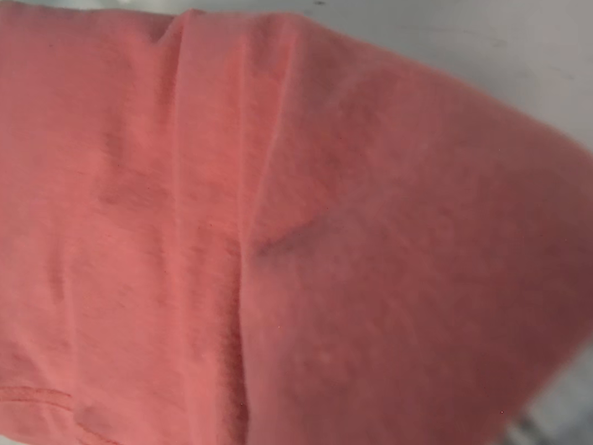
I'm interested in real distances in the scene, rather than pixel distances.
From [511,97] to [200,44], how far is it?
0.11 meters

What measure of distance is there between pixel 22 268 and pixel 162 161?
98 mm

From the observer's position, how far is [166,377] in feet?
0.48

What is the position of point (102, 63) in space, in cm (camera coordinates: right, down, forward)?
(-8.0, -6.2, 16.2)

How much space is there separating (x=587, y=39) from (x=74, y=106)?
19.5cm

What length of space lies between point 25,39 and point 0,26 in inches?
0.93

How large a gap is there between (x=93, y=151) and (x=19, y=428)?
0.472 feet

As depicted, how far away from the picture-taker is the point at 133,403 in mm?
159

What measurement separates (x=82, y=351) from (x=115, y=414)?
2.8 cm

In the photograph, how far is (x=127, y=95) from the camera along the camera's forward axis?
0.15 m

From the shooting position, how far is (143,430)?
16.1 cm

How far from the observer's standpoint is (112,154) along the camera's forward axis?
0.16 m

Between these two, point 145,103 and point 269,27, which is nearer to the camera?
point 269,27

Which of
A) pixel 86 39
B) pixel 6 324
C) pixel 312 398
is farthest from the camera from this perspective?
pixel 6 324

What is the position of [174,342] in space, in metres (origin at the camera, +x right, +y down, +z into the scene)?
(-0.043, 0.040, 0.142)

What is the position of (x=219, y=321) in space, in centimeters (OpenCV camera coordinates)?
(-2.4, 3.0, 12.6)

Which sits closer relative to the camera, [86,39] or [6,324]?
[86,39]

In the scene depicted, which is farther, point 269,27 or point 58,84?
point 58,84

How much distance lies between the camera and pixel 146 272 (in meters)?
0.15

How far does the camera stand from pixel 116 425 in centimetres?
16.9

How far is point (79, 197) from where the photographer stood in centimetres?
16.4

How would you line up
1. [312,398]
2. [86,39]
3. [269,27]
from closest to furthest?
1. [312,398]
2. [269,27]
3. [86,39]

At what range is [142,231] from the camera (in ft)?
0.48
